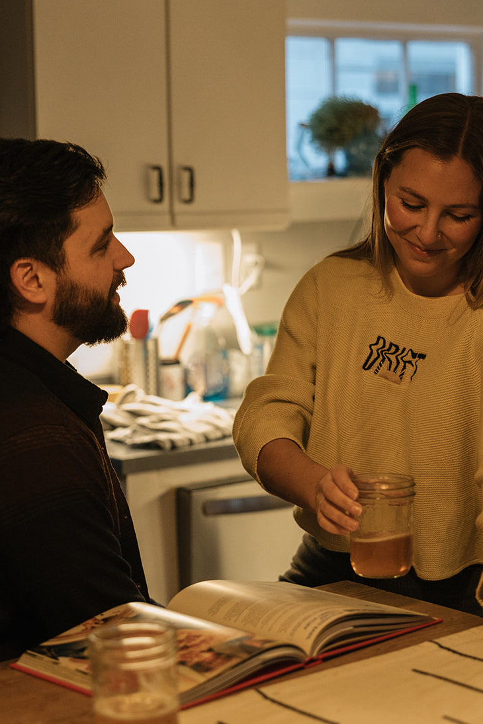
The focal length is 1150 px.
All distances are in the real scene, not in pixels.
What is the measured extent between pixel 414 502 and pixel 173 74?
1784mm

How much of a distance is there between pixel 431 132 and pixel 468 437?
0.45 metres

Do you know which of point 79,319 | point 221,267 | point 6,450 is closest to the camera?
point 6,450

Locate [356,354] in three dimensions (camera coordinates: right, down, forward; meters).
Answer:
(0.18, -0.01, 1.77)

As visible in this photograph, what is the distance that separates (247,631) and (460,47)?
10.5ft

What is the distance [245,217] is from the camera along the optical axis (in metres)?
3.28

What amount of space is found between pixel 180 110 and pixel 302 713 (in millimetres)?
2262

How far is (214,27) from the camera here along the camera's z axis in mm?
3154

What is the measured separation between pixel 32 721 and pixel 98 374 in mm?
2351

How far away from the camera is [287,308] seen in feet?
6.14

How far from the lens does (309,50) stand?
12.4 ft

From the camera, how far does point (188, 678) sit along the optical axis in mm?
1167

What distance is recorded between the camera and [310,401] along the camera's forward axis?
1822 millimetres

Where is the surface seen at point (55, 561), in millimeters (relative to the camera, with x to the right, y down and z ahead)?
(-222, 238, 1388)

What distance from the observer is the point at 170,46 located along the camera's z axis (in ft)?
10.1

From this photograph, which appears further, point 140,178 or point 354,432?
point 140,178

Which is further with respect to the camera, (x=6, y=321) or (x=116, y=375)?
(x=116, y=375)

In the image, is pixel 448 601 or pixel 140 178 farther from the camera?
pixel 140 178

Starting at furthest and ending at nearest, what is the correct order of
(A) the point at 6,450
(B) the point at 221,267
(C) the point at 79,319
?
(B) the point at 221,267, (C) the point at 79,319, (A) the point at 6,450

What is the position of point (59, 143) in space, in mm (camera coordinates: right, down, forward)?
(-266, -320, 1700)

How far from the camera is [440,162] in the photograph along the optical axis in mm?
1646

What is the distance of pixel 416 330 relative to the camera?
5.69 feet

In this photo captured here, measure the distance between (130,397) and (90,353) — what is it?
10.0 inches
